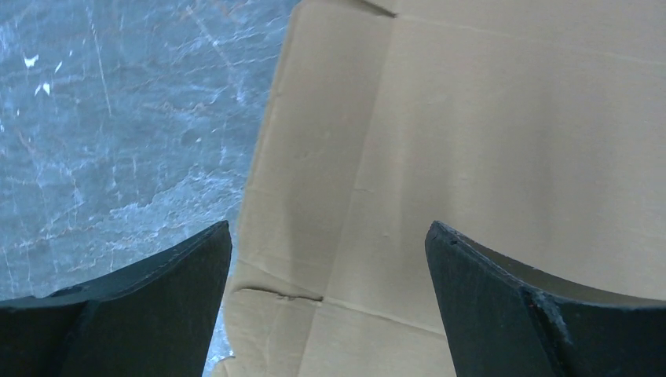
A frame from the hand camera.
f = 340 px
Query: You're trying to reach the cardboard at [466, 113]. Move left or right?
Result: right
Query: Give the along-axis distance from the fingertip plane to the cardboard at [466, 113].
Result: 8.3 cm
